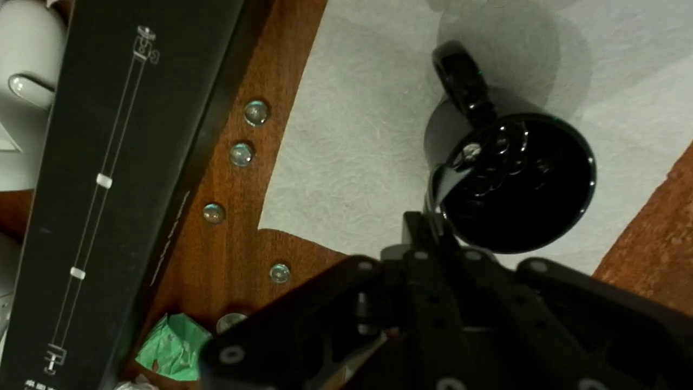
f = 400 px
camera-to-box at [130, 163] distance (inches): 9.8
closer to viewer the mug at [533, 202] vs the desk at [233, 251]: mug
the spot at [70, 339] camera distance (inches): 12.5
lens-to-paper sheet at [341, 141] distance (inches): 11.9
the desk at [233, 251] → the box at [130, 163] length (inches): 5.1
sensor-to-spot at [181, 350] distance (inches): 14.5
